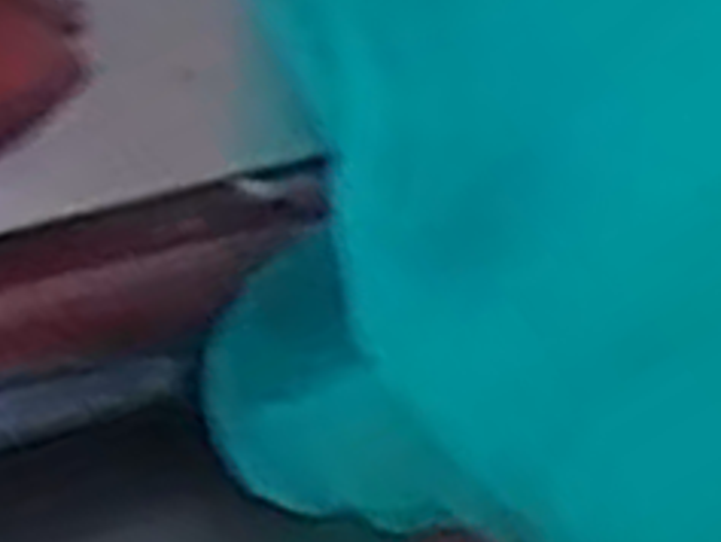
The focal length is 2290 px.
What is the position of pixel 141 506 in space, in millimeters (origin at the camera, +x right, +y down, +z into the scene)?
(-69, 74, 719)

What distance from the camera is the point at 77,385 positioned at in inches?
28.09

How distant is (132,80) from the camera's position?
0.729 meters

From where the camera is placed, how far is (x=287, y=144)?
70.8 cm

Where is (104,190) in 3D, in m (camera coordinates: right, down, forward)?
(-0.076, -0.024, 0.673)

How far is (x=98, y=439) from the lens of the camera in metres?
0.721

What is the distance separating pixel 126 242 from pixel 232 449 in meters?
0.082

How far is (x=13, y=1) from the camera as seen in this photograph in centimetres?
70.1

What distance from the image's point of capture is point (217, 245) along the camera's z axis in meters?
0.717

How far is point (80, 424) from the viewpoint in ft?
2.357

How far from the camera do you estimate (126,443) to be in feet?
2.371

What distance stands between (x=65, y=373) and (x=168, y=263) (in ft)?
0.154

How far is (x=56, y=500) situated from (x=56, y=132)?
0.117m

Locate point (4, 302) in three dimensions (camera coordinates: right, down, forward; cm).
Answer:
(-10.7, 1.0, 68.6)

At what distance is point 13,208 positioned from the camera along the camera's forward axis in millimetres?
664
